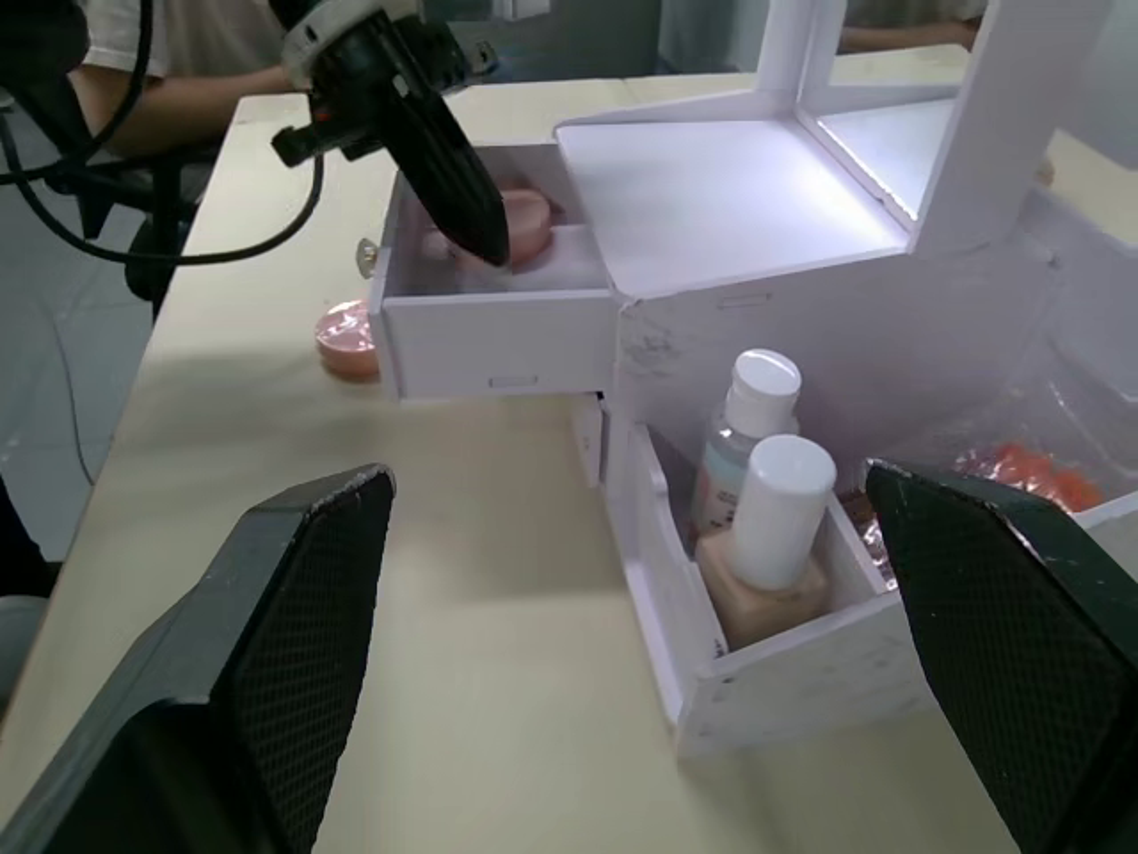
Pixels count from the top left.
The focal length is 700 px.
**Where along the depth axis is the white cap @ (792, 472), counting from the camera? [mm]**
194 millimetres

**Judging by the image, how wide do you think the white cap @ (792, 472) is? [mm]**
22 millimetres

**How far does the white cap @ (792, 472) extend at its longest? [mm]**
47 millimetres

